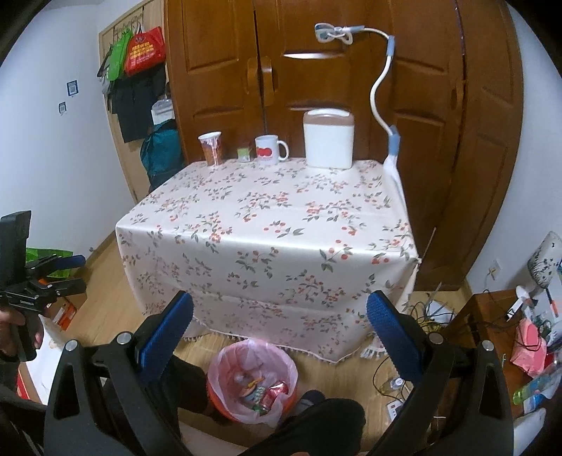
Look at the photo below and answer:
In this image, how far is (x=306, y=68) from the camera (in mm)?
582

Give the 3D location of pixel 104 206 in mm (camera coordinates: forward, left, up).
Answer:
(1638, 1740, 261)

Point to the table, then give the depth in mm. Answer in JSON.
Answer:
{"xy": [274, 225], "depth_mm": 457}

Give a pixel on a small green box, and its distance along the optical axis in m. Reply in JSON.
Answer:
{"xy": [242, 155], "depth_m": 0.786}

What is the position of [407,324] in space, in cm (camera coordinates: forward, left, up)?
(7.7, -5.7, -4.0)

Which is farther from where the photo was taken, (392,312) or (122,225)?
(122,225)

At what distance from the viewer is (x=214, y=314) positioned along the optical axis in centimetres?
67.1

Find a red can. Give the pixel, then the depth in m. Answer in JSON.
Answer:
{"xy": [277, 389], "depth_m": 0.695}

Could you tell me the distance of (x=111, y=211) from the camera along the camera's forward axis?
173.9cm

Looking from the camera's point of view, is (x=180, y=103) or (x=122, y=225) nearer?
(x=122, y=225)

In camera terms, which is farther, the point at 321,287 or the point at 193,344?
the point at 193,344

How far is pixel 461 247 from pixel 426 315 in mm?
415

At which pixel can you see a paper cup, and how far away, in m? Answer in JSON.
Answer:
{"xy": [211, 147], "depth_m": 0.742}

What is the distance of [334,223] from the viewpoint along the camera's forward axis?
0.444 metres

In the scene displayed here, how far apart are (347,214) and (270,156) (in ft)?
1.274

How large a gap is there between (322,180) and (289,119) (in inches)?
11.37

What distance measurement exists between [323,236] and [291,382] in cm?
49.9

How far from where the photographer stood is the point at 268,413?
468 mm

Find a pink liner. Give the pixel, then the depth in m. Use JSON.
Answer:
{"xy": [227, 353], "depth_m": 0.677}

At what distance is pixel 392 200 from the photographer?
47.6 centimetres

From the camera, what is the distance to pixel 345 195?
0.535m

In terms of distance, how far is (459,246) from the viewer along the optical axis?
83.7 centimetres
